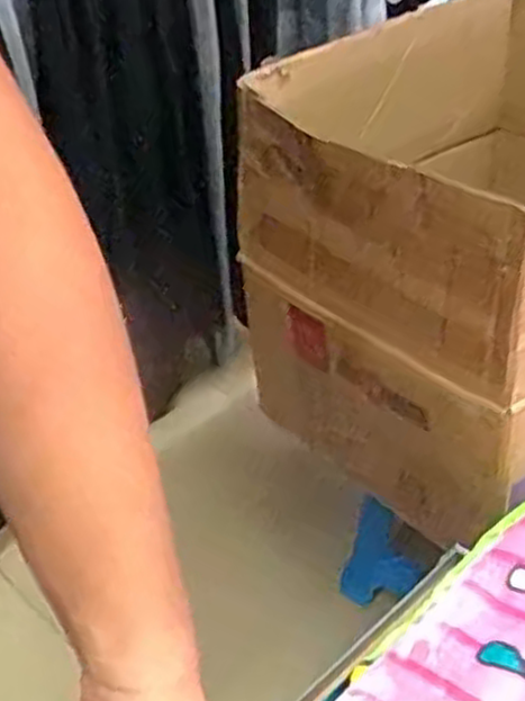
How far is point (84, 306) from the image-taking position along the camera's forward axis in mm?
333

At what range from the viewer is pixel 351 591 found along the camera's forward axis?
1.429m

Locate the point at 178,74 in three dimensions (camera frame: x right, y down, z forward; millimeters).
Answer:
(-137, -454, 1438)

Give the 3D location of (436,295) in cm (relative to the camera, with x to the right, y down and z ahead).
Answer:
(16.5, -5.1, 78.4)

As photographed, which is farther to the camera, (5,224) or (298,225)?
(298,225)

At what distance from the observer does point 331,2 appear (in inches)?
69.75

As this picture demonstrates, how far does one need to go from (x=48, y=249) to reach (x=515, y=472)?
0.599 meters

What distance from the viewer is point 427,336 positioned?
817 mm

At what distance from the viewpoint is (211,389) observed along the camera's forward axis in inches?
70.96

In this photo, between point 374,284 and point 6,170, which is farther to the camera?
point 374,284

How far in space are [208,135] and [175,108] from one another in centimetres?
7.0

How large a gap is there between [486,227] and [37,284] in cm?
45.4

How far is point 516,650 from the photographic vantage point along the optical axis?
0.641 metres

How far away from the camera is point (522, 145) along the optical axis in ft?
4.107

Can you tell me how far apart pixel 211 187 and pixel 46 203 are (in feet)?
4.165

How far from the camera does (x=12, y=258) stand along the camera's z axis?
326 millimetres

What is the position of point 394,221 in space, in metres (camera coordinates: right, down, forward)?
(0.122, -0.119, 0.776)

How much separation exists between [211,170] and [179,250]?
219 millimetres

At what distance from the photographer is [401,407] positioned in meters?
0.882

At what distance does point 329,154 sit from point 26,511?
533 millimetres

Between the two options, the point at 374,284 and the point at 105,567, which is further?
the point at 374,284
